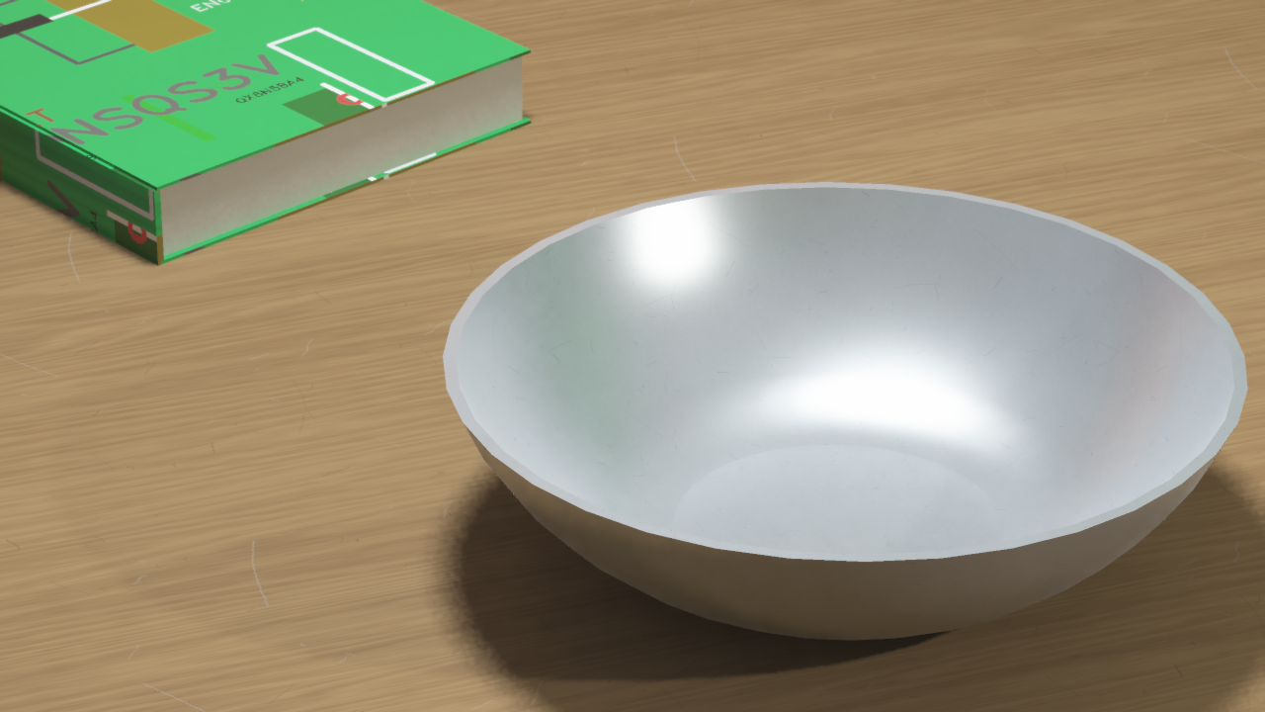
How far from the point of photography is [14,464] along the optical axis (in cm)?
102.4

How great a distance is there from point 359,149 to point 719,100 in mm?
114

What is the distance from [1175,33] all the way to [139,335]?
1.131 ft

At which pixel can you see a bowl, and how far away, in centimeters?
(844, 401), 103.6 centimeters

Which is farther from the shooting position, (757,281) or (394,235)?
(394,235)

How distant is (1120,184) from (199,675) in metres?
0.340

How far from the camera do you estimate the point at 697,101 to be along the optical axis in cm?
121.0

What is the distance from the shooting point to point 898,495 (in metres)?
1.004

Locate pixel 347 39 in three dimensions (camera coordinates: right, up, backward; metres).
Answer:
(-0.080, 0.089, -1.192)

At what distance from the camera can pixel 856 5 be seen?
127.1cm

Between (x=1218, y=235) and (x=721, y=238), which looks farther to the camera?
(x=1218, y=235)

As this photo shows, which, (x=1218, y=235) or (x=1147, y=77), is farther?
(x=1147, y=77)

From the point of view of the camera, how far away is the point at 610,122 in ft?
3.928

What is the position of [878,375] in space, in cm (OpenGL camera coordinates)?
(6.0, -0.5, -103.9)

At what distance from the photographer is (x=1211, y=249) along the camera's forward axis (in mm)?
1128

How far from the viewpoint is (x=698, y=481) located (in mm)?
1009

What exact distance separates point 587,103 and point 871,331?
0.191 m

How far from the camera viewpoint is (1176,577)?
0.979 m
